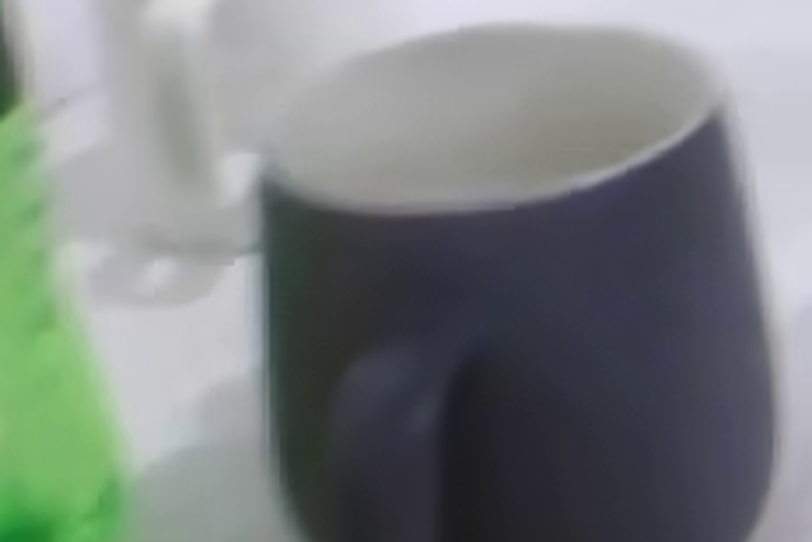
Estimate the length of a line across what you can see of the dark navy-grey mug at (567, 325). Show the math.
True size ≈ 8.2 cm
Opposite edges: (272, 380), (760, 290)
Size in the image = √((760 − 272)² + (380 − 290)²) = 496 px
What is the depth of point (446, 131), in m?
0.308
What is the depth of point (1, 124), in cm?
29.3
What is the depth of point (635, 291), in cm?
26.1
